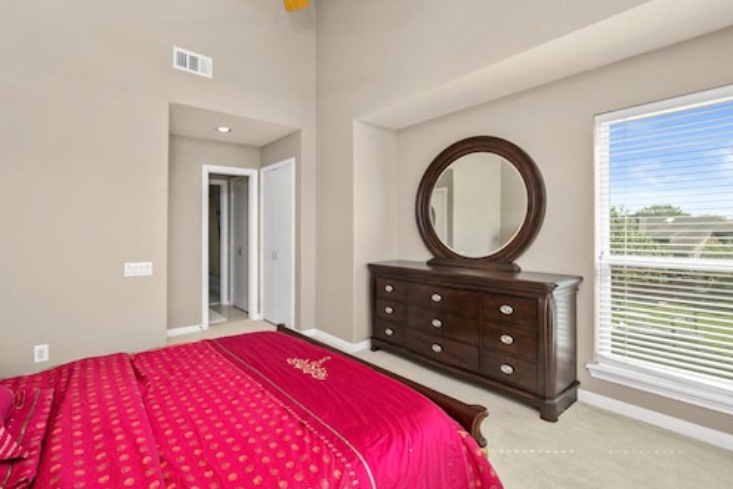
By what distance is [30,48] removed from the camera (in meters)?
2.38

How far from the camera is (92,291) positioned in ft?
8.87

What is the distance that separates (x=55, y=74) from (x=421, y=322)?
3634 mm

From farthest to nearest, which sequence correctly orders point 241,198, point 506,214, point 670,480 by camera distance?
point 241,198, point 506,214, point 670,480

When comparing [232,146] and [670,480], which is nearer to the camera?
[670,480]

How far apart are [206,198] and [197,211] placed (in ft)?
0.66

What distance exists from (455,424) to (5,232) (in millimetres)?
3193

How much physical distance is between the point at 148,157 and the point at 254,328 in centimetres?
243

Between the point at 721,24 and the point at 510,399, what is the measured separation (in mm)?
2728

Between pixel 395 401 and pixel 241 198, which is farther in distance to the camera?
pixel 241 198

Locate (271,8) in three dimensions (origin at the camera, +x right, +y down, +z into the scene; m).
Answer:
(-1.06, -2.59, 3.68)

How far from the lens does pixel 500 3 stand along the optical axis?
257 centimetres

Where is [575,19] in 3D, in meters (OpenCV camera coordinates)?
(1.26, -1.38, 2.24)

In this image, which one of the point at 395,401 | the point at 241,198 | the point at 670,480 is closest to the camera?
the point at 395,401

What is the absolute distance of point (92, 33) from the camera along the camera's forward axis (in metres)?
2.63

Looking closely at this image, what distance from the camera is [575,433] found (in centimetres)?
247

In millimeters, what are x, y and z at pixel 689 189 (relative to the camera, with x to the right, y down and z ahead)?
(2037, -362, 2465)

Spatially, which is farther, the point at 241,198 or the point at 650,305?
the point at 241,198

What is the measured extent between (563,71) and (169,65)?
3.31 metres

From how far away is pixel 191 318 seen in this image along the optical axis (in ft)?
14.0

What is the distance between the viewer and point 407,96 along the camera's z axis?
3.20 m

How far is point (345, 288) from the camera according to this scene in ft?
12.7

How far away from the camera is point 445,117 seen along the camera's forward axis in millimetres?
3667
